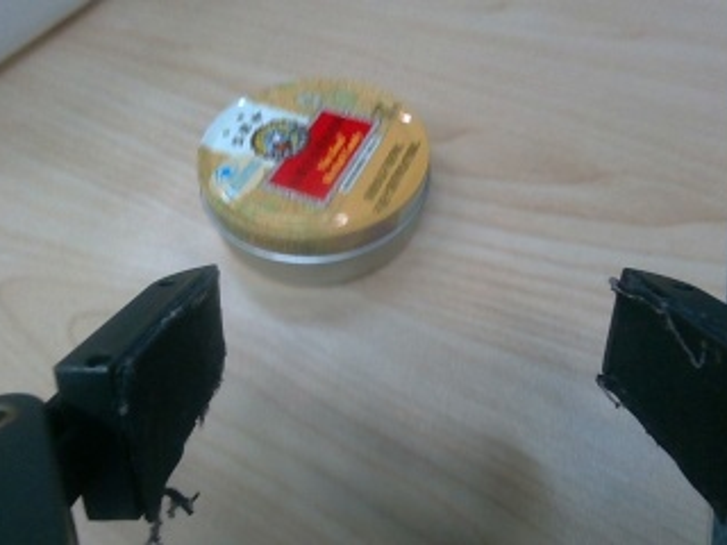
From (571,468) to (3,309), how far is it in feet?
0.531

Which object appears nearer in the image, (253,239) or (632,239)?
(253,239)

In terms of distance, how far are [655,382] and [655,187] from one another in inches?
4.48

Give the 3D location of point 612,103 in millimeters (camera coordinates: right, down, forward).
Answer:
(100, -68, 198)

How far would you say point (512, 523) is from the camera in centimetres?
11.0

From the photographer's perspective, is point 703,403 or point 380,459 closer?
point 703,403

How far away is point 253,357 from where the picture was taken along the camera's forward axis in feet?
0.442

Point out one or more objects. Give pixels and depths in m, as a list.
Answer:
- tin (319, 171): 0.144 m

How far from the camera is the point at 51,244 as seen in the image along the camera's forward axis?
159 mm

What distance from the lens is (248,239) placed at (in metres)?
0.138

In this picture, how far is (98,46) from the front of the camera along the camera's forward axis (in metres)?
0.225

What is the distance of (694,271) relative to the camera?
15.0 centimetres

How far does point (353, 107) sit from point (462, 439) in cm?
10.6

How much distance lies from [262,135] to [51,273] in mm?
78

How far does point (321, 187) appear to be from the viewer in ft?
0.458

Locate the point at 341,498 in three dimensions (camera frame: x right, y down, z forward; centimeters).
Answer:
(-0.5, 5.2, 11.4)

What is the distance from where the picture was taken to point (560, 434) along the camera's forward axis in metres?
0.122

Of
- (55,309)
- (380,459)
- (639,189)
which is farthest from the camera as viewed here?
(639,189)
